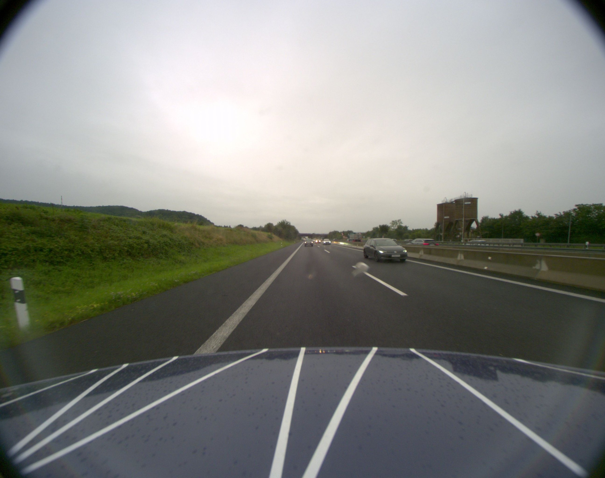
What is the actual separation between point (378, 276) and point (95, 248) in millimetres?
12233

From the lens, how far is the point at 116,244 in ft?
34.1

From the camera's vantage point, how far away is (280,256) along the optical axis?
67.8 feet

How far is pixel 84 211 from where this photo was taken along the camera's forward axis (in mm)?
15269

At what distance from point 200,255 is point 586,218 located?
270 ft

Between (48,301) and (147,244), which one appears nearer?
(48,301)

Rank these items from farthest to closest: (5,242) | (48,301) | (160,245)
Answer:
1. (160,245)
2. (5,242)
3. (48,301)

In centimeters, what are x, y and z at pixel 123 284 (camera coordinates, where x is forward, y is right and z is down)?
(825, -699, 169)

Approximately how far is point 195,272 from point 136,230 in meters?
6.63

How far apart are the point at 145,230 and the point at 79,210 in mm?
5342

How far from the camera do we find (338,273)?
991cm

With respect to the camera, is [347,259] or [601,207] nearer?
[347,259]

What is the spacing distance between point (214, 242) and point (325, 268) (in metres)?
14.3

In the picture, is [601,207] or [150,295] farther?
[601,207]

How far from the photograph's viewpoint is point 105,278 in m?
8.36

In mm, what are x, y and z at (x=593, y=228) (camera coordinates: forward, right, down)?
(49359, 67438, -2969)

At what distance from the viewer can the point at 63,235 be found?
8990 millimetres

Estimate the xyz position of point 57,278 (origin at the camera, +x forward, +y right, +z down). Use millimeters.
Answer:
(7141, -8264, 1252)

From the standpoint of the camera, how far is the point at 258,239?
40.1m

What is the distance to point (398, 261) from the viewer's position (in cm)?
1366

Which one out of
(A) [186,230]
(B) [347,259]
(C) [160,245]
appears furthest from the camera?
(A) [186,230]

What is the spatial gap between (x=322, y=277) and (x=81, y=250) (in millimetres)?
10047

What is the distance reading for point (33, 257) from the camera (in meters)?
7.31
